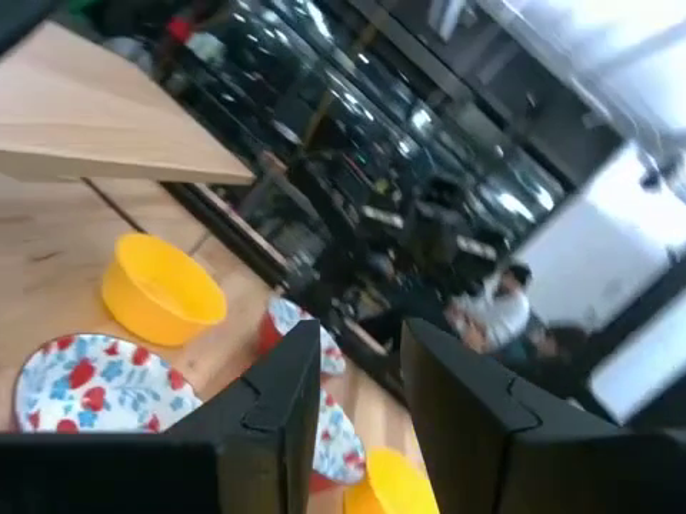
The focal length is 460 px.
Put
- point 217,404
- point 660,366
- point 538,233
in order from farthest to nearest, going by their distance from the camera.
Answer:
point 538,233 → point 660,366 → point 217,404

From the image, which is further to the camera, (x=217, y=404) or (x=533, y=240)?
(x=533, y=240)

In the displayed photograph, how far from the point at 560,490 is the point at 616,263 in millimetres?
4315

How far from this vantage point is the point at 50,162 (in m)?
0.204

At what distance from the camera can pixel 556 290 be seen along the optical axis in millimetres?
3854

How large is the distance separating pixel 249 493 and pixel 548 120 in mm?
4146

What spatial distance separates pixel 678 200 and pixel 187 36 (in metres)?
4.112

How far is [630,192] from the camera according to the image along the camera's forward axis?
3.679m

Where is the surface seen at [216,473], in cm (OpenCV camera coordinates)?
(-1.0, 1.7, 3.5)

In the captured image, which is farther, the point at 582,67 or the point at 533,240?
the point at 533,240

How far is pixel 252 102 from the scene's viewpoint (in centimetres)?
382.6

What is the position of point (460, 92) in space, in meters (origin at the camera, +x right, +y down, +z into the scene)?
(0.930, -1.307, 3.710)

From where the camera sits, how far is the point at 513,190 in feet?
12.484

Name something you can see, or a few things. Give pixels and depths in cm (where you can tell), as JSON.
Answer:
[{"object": "yellow bowl", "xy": [160, 290]}, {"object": "floral bowl", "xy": [99, 386], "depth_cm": 28.2}]

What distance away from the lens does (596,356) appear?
0.705 m

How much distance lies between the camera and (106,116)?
0.301m

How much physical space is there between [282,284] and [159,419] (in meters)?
0.438

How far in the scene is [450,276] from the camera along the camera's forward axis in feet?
1.947
